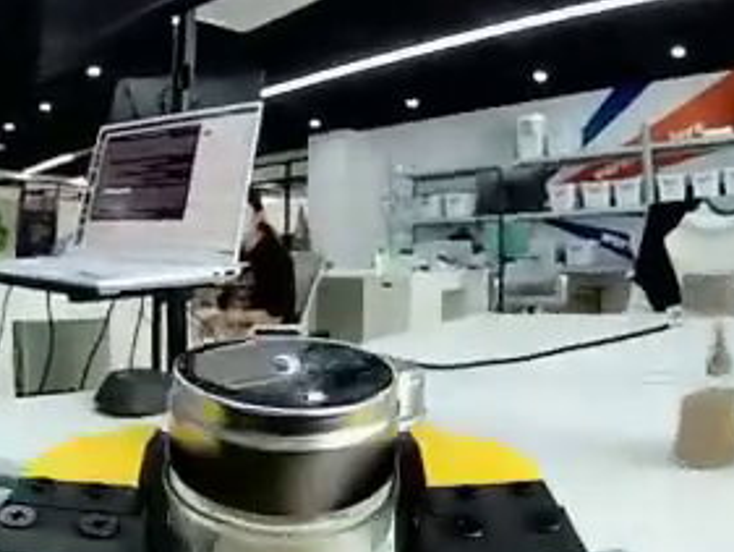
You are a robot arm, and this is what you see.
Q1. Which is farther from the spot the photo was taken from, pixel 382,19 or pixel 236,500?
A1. pixel 382,19

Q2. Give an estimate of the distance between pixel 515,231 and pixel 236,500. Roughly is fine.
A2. about 3.9 m

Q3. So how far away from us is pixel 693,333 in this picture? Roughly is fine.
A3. about 0.3 m

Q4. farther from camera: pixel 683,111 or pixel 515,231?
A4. pixel 683,111

